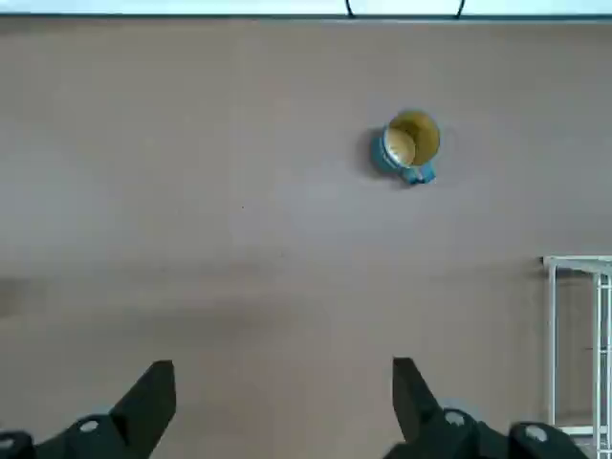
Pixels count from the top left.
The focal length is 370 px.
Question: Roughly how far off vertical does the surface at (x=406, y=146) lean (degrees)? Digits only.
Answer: 88

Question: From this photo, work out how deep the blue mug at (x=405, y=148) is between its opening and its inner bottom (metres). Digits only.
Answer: 0.079

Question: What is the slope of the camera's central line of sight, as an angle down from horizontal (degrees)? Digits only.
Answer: 87

